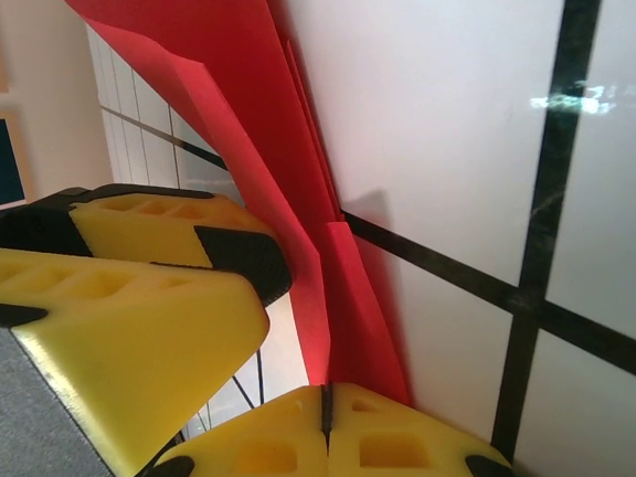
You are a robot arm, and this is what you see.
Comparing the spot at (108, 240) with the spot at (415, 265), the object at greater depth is the spot at (108, 240).
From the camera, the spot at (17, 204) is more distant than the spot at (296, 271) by 462 mm.
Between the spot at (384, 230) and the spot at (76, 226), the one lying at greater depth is the spot at (76, 226).
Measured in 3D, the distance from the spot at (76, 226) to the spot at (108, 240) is 11 mm.
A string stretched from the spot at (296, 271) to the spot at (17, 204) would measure 607 mm.
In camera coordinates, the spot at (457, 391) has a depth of 70 mm.
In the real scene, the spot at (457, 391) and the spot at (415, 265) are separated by 21 mm, point to point.
